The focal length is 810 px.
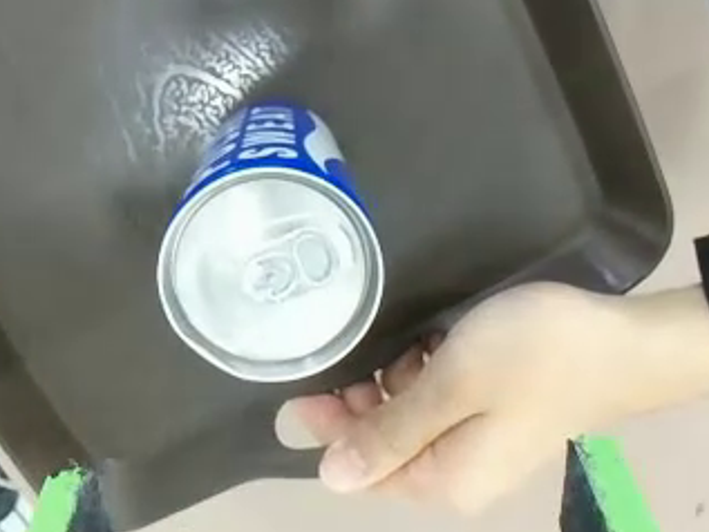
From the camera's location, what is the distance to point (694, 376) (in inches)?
11.49

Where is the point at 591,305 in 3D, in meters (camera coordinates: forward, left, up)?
(0.289, -0.086, -0.014)

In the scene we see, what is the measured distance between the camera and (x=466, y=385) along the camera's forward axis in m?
0.28

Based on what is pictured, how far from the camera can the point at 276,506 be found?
1.889 feet

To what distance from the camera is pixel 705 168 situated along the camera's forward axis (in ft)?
1.76

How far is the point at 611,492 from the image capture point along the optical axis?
12.0cm

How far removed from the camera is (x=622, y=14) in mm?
503

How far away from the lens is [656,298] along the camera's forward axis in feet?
0.98

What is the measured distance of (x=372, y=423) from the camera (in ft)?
0.97

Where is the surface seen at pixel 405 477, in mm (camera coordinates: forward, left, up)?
(298, -19, -79)

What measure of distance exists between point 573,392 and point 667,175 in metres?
0.31

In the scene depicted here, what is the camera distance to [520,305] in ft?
0.94

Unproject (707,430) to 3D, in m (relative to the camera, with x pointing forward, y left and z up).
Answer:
(0.598, -0.281, -0.131)
